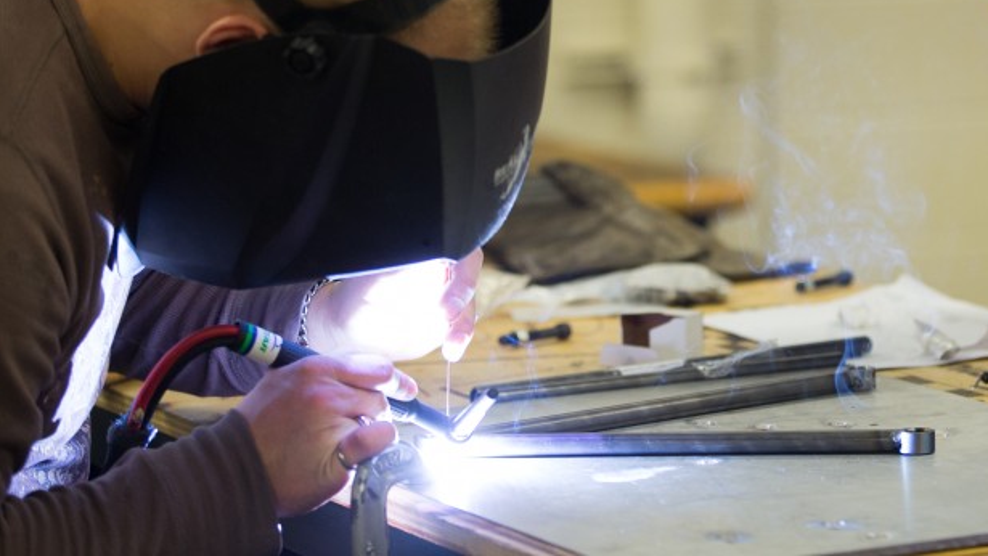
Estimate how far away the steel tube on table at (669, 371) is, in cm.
242.5
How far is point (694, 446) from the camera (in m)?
2.218
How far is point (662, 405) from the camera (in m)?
2.336
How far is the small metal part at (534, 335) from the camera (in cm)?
265.0
